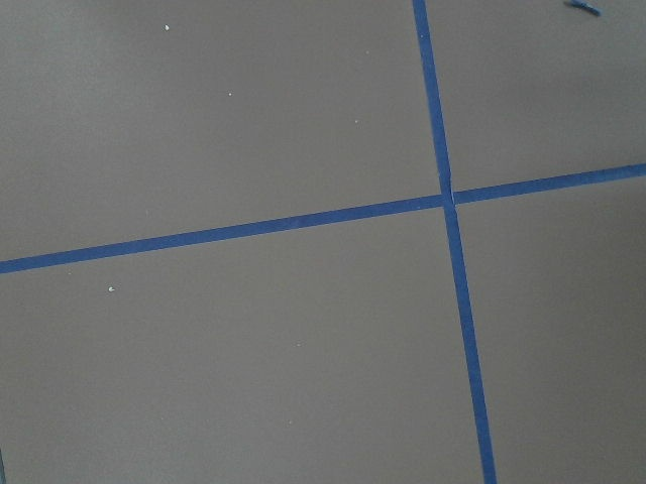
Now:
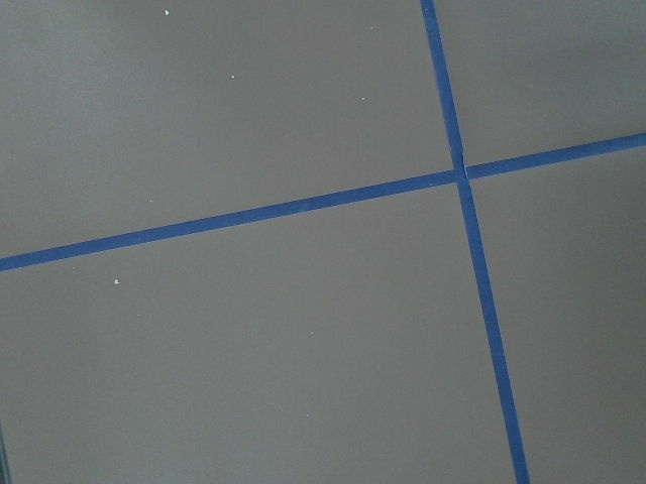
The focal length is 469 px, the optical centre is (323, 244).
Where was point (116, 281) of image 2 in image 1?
[110, 289]
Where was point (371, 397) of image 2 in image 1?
[353, 409]
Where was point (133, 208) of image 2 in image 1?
[129, 218]
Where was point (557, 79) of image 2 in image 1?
[545, 110]
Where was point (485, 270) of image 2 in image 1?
[466, 292]
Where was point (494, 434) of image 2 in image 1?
[467, 447]
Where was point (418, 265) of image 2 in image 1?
[402, 285]
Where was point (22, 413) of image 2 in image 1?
[16, 412]
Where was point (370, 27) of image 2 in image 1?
[366, 51]
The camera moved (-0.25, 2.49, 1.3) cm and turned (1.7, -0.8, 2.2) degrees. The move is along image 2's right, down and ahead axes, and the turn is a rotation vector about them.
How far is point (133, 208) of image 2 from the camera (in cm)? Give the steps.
Match in image 1: (129, 218)
Lens distortion: small
Corrected for the turn = (129, 218) rotated by (-1.7, 0.8, -2.2) degrees = (136, 239)
Parallax in y = 239 − 208 = 31 px
Pixels from centre = 239 − 244 = -5 px
Depth = (focal length × move down − pixels from centre × move ahead) ÷ parallax = (469 × 2.49 − (-5) × 1.3) ÷ 31 = (1167.81 − (-6.5)) ÷ 31 = 1174.31 ÷ 31 = 37.9 cm
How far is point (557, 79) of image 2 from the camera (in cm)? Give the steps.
Match in image 1: (545, 110)
Lens distortion: small
Corrected for the turn = (545, 110) rotated by (-1.7, 0.8, -2.2) degrees = (546, 116)
Parallax in y = 116 − 79 = 37 px
Pixels from centre = 116 − 244 = -128 px
Depth = (focal length × move down − pixels from centre × move ahead) ÷ parallax = (469 × 2.49 − (-128) × 1.3) ÷ 37 = (1167.81 − (-166.4)) ÷ 37 = 1334.21 ÷ 37 = 36.1 cm
